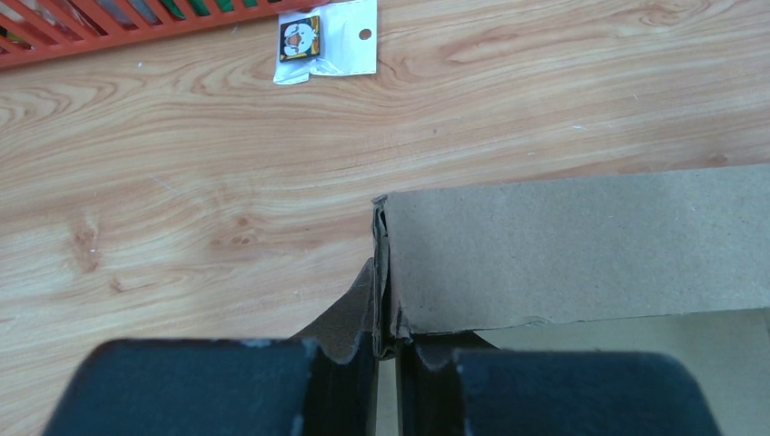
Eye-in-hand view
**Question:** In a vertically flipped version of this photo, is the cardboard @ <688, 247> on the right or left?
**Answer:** Right

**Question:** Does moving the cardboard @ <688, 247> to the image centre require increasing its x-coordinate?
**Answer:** No

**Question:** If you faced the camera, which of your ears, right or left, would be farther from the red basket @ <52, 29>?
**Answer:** Left

